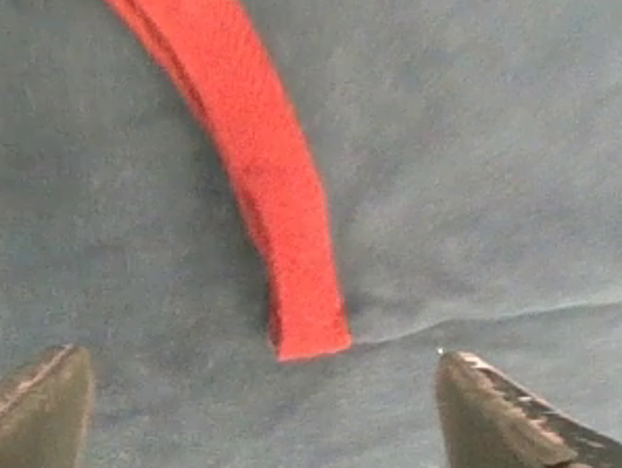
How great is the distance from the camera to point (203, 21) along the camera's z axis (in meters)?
0.171

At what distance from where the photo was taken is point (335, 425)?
19.9 centimetres

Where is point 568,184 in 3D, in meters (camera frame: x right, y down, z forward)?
(0.065, -0.012, 0.209)

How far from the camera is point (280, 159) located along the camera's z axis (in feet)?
0.592

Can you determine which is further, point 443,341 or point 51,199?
point 443,341

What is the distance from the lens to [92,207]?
0.575 ft

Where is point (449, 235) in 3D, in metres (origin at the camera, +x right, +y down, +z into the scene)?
(0.034, 0.000, 0.201)

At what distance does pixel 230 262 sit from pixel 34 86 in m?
0.057

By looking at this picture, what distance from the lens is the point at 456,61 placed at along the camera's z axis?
7.72 inches

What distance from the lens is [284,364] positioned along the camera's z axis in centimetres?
19.3

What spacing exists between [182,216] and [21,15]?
0.053m

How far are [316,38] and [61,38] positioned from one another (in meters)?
0.056

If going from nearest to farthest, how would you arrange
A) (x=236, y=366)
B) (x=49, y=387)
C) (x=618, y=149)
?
(x=49, y=387)
(x=236, y=366)
(x=618, y=149)

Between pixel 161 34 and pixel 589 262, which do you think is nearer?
pixel 161 34

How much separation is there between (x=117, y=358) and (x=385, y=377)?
6.5 cm

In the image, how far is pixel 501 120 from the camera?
201 millimetres

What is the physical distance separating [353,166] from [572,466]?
10.9 cm

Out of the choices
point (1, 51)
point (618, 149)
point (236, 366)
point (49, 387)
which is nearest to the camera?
point (49, 387)

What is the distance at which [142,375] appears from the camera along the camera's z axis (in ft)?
0.600

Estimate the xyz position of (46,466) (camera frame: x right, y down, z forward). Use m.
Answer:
(-0.041, 0.036, 0.122)

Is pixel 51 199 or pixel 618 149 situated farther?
pixel 618 149

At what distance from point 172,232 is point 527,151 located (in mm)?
90

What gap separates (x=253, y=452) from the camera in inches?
7.62
